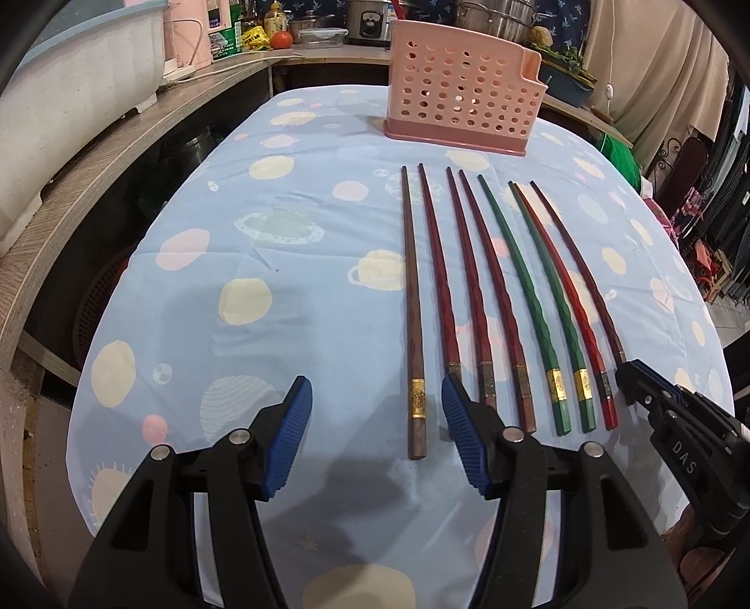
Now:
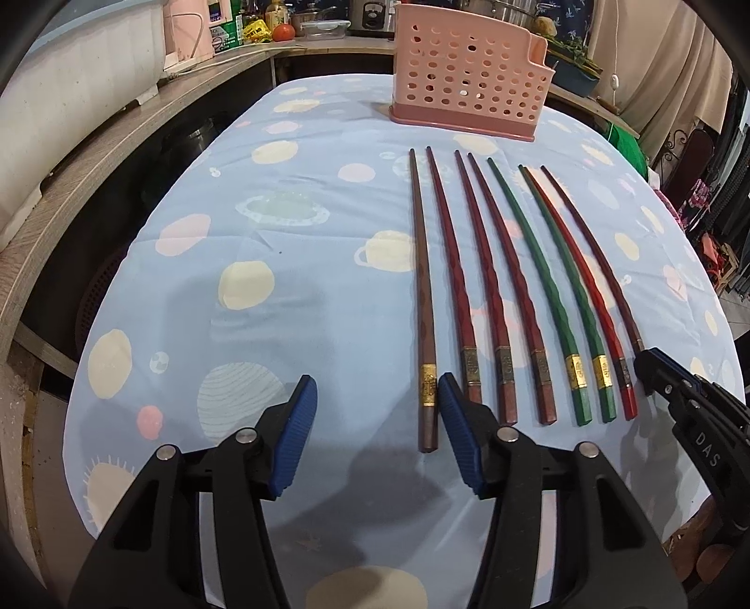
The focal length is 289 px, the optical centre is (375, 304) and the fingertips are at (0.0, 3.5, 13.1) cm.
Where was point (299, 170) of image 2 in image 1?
[295, 187]
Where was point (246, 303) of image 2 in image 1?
[246, 319]
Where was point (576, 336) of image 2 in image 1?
[558, 351]
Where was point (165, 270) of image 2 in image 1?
[167, 283]
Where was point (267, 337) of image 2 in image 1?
[266, 353]
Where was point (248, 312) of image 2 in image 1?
[248, 328]
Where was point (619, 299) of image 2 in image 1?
[603, 313]
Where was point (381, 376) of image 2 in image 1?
[372, 390]
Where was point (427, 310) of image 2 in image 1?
[416, 328]
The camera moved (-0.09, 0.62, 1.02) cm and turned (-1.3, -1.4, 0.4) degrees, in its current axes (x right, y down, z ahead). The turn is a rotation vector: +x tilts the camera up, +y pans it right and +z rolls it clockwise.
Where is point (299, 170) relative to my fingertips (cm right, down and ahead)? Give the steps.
Same point in image 1: (295, 187)
Lens distortion: too large to triangulate
Depth ~ 21.3 cm
Right of the camera ~ -6.2 cm
Down from the camera ~ -11.0 cm
From the fingertips = (right, down, depth) - fingertips = (-6.2, -11.0, 21.3) - (0.0, 3.5, 13.1) = (-6.2, -14.5, 8.2) cm
Between the fingers? no
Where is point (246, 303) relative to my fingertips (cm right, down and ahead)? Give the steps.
Same point in image 1: (246, 319)
Lens distortion: too large to triangulate
Depth ~ 14.6 cm
Right of the camera ~ -7.0 cm
Down from the camera ~ 0.0 cm
From the fingertips = (right, down, depth) - fingertips = (-7.0, 0.0, 14.6) - (0.0, 3.5, 13.1) = (-7.0, -3.5, 1.5) cm
Between the fingers? no
